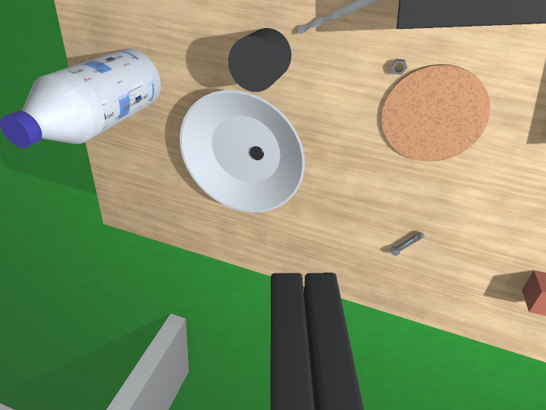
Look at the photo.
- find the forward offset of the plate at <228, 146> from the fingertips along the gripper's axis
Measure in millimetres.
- ~338 millimetres.
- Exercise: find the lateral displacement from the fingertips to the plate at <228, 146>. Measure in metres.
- Left by 0.066 metres.
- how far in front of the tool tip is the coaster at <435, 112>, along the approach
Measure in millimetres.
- ~267 millimetres.
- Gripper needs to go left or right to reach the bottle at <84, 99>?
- Left.
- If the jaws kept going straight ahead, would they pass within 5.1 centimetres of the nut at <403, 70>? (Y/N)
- N.
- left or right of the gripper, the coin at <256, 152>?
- Left.
